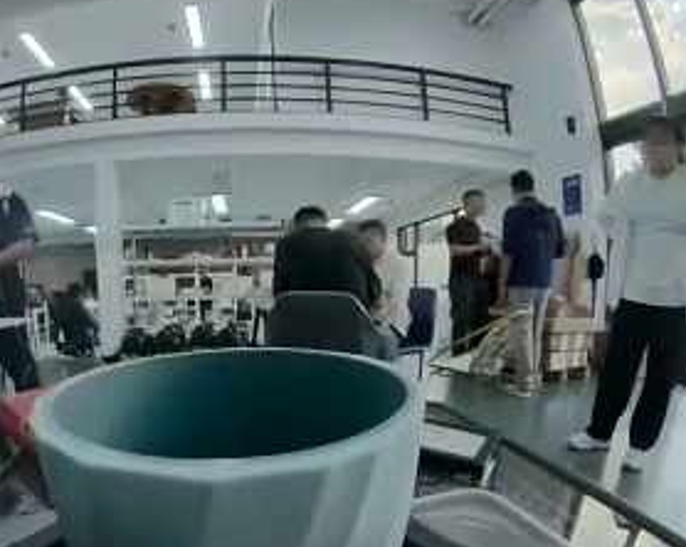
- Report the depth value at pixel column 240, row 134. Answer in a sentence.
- The depth is 3.87 m.
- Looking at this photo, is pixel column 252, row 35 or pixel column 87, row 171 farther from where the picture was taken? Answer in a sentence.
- My answer is pixel column 252, row 35.
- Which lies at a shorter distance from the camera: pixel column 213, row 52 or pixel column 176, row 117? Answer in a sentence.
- It's pixel column 176, row 117.
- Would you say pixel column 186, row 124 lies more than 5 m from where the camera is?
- no
